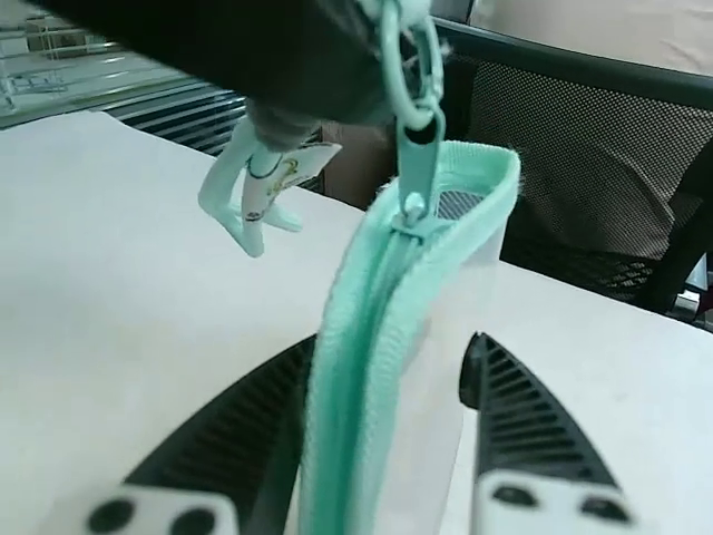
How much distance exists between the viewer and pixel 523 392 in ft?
0.348

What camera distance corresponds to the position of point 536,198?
70.0 cm

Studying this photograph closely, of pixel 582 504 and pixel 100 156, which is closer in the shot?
pixel 582 504

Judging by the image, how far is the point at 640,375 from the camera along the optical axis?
403mm

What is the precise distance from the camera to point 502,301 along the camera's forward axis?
456mm

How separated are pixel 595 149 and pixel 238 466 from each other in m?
0.646

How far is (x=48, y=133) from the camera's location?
59.2 cm

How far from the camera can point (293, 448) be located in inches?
4.08

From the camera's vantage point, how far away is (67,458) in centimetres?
28.5

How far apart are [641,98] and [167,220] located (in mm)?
528

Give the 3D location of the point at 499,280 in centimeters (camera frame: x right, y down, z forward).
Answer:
(12.5, 1.2, 48.2)

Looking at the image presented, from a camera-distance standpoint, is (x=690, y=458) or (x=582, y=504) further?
(x=690, y=458)

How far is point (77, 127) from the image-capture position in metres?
0.613

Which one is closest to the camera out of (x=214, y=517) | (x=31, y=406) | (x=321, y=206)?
(x=214, y=517)

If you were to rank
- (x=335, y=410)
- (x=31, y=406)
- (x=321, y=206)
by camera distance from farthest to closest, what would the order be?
(x=321, y=206) > (x=31, y=406) > (x=335, y=410)

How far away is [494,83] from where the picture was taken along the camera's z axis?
64.0 cm

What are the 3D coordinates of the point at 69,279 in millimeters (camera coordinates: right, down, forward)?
(-239, 9, 403)

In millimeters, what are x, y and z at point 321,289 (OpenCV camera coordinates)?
(-41, 18, 435)

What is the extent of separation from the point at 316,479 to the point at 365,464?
1.1 centimetres

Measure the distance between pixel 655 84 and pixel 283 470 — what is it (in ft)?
1.990

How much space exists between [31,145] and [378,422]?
0.620 m

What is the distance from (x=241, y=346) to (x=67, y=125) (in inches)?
17.08

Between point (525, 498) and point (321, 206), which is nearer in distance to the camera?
point (525, 498)
